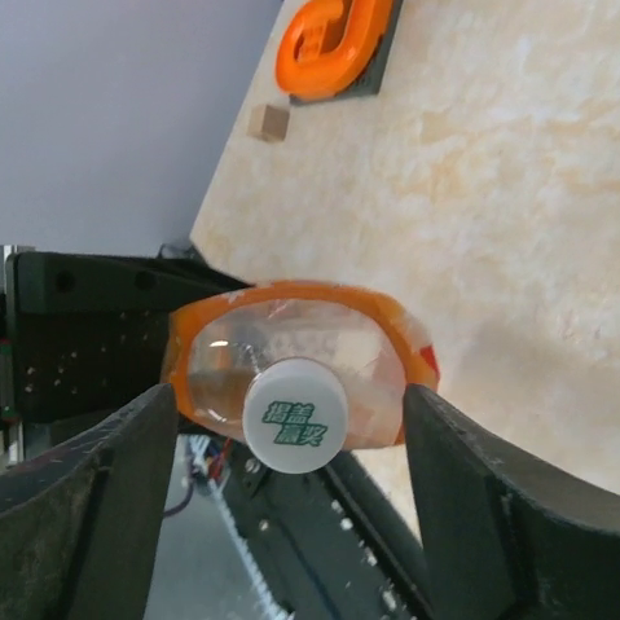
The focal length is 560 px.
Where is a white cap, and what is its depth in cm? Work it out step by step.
Pixel: (295, 398)
Opposite edges: (296, 357), (296, 473)
Size in the image = 473 − 357 = 116 px
Actual size ≈ 3.2 cm
Distance = focal length × actual size ÷ size in the image = 560 × 3.2 ÷ 116 = 15.4 cm
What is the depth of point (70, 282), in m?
0.198
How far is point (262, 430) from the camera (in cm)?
15.4
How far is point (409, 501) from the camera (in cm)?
38.6
